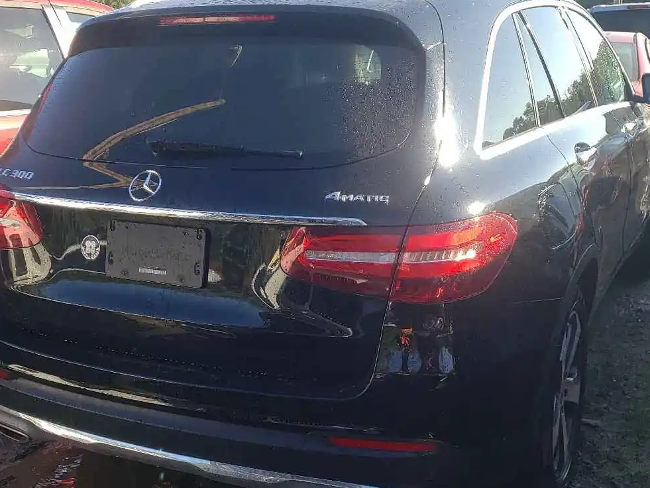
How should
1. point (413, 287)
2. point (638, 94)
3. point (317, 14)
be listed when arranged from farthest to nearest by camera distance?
point (638, 94) > point (317, 14) > point (413, 287)

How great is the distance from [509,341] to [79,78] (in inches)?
65.5

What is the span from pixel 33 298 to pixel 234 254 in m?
0.77

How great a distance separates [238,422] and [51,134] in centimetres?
115

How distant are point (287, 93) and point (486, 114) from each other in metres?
0.63

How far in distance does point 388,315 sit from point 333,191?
1.17 feet

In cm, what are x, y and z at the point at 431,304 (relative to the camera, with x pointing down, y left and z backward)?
(16, -28, -223)

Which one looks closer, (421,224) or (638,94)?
(421,224)

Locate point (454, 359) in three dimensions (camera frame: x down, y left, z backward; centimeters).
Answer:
(31, -34, -227)

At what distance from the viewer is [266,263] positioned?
2303mm

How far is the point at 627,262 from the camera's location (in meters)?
5.82

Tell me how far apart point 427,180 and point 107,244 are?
95 centimetres

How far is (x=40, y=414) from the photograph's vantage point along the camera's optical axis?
271 cm

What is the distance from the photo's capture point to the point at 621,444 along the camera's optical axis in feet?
12.0

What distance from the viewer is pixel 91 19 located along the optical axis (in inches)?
120

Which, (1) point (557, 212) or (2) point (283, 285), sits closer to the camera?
(2) point (283, 285)

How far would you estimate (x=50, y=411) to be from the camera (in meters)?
2.67

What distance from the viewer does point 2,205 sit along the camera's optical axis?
8.95ft

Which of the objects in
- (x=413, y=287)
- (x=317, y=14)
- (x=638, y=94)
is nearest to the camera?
(x=413, y=287)

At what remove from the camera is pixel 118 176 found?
2.52 metres

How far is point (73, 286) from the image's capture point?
2.59 metres

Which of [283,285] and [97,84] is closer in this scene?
[283,285]

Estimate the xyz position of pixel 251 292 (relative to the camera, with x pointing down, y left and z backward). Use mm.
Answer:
(131, 200, -2322)
